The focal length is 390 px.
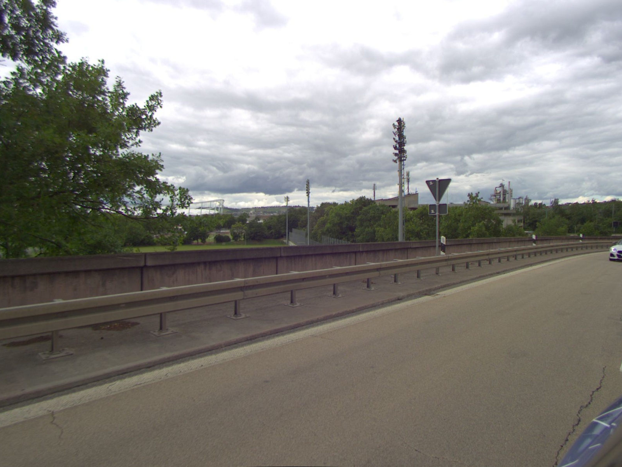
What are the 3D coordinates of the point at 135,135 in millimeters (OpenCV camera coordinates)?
(-3957, -2124, 8506)

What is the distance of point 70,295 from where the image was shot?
211 inches

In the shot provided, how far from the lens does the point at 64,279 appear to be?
5.30m

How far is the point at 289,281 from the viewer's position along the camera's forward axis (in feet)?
22.4

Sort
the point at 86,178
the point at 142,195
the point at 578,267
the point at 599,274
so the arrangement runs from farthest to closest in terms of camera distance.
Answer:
the point at 578,267, the point at 599,274, the point at 142,195, the point at 86,178

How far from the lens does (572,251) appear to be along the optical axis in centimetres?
2596

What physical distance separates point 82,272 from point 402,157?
138 ft

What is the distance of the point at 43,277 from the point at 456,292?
27.5 feet

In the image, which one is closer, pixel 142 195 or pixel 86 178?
pixel 86 178

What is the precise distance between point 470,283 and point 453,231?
37273mm

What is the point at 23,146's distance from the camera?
4.89 m

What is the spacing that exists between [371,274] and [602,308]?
4450mm

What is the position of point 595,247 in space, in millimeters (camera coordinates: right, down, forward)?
(22618, 1082, 31654)

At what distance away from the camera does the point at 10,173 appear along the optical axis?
525cm

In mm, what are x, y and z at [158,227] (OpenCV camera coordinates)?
(-3027, -108, 7550)

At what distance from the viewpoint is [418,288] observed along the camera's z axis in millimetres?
9489

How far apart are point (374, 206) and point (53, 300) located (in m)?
67.3

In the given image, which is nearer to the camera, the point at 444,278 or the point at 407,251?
the point at 444,278

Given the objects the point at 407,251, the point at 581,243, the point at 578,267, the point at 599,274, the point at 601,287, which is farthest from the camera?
the point at 581,243

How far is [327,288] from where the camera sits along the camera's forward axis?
9112 millimetres

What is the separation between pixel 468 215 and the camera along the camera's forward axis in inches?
1785

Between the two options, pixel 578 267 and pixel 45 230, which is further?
pixel 578 267

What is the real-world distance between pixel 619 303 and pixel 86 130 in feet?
35.2
